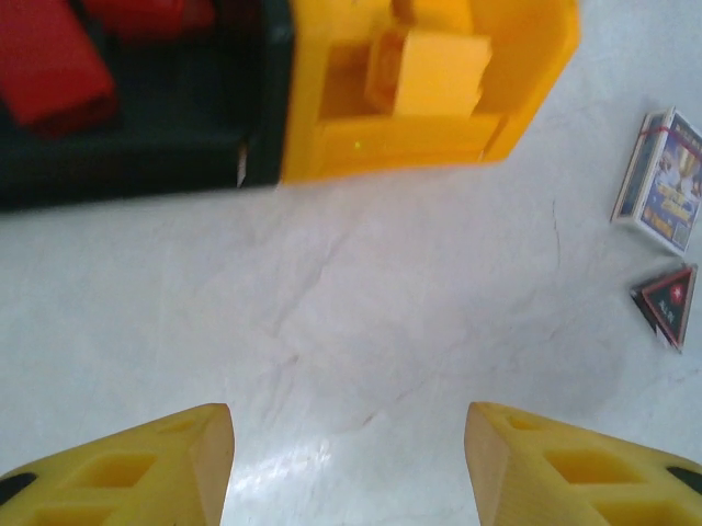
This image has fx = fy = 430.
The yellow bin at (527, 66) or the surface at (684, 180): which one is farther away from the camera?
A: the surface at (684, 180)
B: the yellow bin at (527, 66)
A: the surface at (684, 180)

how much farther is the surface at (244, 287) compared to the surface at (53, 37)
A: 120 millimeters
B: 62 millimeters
B: 62 millimeters

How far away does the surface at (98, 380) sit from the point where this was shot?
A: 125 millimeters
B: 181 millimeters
B: 181 millimeters

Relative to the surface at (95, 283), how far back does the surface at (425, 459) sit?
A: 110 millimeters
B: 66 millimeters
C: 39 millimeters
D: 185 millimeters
B: 66 millimeters

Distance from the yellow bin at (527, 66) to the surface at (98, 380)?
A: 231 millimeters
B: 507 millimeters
A: 231 millimeters

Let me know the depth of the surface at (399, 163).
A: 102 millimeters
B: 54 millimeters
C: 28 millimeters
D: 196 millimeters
D: 196 millimeters

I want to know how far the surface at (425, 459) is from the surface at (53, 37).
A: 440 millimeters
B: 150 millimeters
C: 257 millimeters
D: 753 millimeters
C: 257 millimeters

